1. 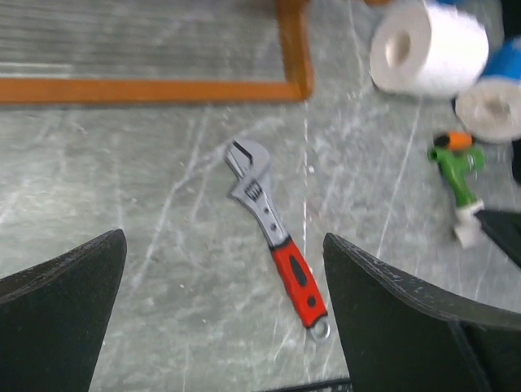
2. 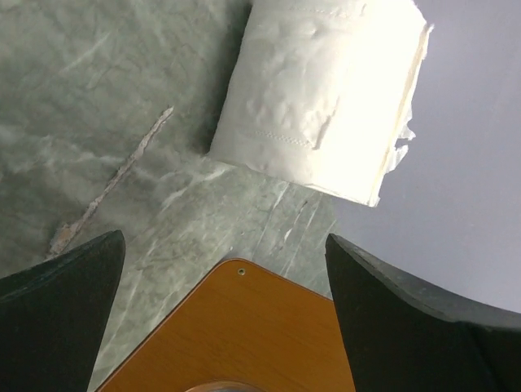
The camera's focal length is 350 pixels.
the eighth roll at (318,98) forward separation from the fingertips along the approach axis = 6.0 centimetres
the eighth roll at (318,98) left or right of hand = right
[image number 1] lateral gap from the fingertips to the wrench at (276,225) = right: 4.9 centimetres
